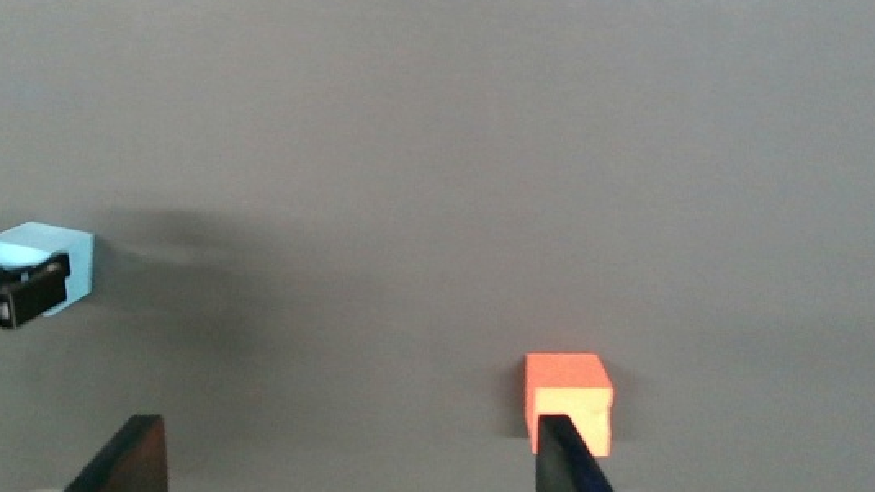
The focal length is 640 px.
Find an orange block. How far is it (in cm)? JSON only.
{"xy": [566, 383], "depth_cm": 52.0}
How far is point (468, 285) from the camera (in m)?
0.56
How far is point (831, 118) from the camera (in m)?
0.49
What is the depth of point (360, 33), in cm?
51.4
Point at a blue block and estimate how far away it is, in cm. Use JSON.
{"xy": [28, 244], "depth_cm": 53.5}
